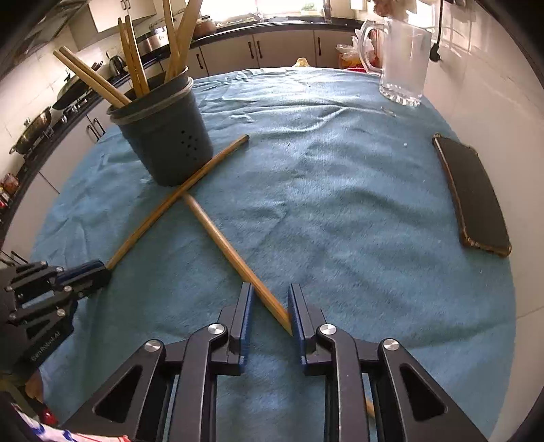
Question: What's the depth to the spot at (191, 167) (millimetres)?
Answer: 186

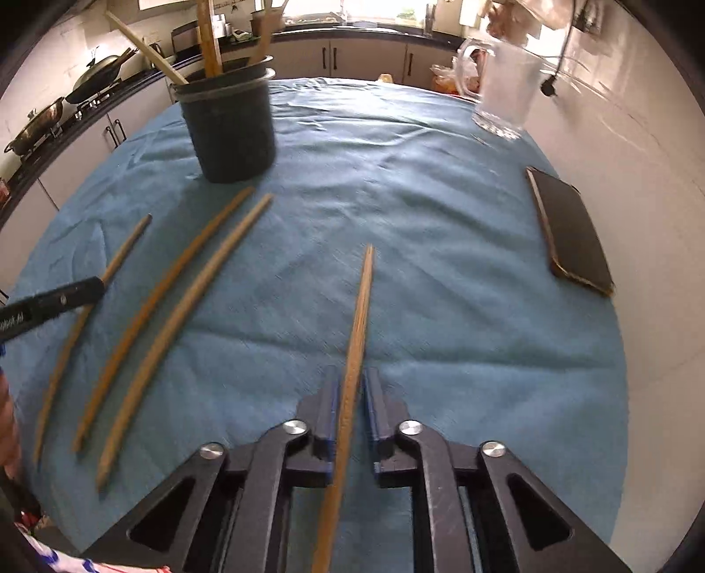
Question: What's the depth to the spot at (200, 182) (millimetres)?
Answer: 209

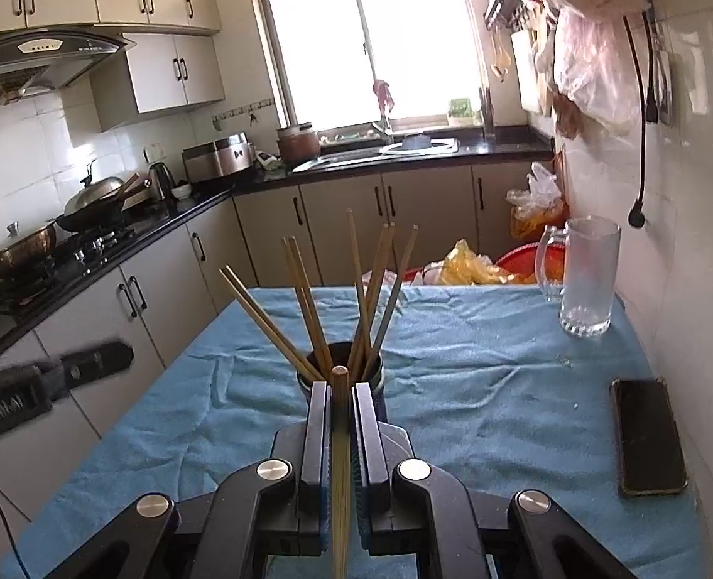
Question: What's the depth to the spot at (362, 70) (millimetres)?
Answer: 1911

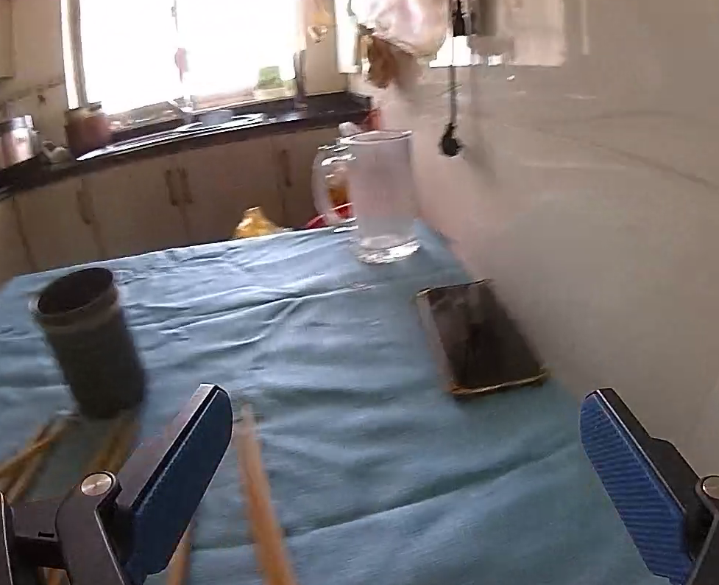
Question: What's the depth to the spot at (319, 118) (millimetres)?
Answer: 1468

